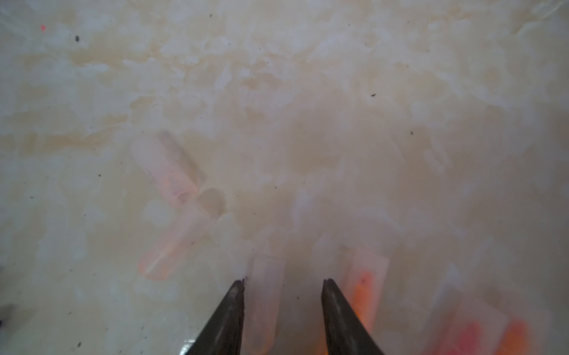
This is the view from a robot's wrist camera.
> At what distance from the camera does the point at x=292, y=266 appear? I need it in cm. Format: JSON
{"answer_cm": 10.3}
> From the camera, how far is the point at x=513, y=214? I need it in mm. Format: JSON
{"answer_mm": 107}
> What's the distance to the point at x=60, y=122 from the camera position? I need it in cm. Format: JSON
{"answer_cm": 11.5}
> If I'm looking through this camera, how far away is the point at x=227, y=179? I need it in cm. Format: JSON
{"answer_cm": 11.0}
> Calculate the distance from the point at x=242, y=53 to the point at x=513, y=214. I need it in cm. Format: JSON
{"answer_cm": 17.4}
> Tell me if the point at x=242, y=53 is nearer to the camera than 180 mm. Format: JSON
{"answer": true}
